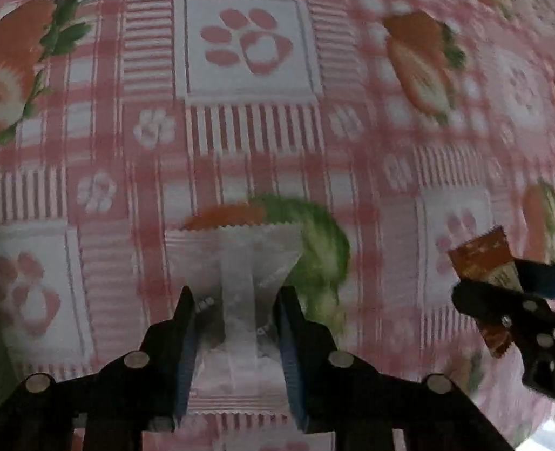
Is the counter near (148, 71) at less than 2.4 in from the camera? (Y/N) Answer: N
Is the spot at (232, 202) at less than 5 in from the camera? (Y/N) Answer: N
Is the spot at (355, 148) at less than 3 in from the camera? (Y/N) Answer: N
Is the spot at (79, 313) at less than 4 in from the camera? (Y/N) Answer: N
